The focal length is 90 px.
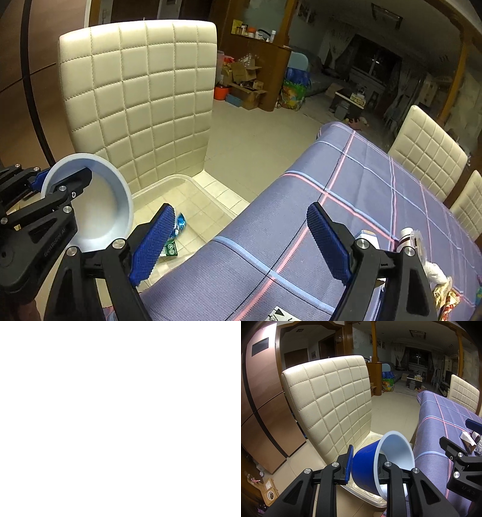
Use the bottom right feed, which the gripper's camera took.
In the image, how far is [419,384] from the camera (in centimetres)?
260.5

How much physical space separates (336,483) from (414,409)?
2085 mm

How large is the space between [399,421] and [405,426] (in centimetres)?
15.3

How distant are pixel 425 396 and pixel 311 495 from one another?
0.606 m

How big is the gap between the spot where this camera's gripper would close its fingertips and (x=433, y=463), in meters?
0.166

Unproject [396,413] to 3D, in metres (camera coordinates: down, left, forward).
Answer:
(-0.186, -0.662, 1.647)

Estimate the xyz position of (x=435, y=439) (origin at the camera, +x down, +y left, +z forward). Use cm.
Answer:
(4.4, -20.3, 19.0)

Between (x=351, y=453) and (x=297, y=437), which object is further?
(x=297, y=437)

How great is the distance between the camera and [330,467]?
0.239ft

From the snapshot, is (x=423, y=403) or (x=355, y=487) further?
(x=423, y=403)

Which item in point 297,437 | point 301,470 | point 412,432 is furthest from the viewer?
point 412,432

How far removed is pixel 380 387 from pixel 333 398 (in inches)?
84.89

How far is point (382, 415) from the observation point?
1.627 metres

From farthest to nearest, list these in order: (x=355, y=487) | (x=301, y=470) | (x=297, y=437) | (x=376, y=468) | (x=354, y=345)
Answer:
(x=354, y=345) > (x=297, y=437) > (x=301, y=470) > (x=355, y=487) > (x=376, y=468)

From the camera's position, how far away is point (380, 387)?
7.241 ft

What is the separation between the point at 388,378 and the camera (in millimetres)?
2279

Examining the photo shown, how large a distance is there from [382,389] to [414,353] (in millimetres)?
4305

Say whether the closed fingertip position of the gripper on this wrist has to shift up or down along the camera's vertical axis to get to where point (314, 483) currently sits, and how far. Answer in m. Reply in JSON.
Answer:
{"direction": "down", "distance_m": 0.017}

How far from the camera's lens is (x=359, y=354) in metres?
2.052

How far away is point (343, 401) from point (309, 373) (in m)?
0.175

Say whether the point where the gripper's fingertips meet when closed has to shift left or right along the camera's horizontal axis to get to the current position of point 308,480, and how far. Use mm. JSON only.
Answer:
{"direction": "left", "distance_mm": 41}

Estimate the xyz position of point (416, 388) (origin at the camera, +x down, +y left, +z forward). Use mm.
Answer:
(-1255, -1965, 2705)

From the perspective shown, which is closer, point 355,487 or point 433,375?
point 355,487

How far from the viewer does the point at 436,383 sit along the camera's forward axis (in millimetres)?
3236

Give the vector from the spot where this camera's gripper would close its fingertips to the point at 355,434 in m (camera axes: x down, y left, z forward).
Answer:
(0.023, 0.032, 0.357)

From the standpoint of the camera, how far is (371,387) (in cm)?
211.4

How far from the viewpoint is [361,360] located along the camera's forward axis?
36.9 centimetres
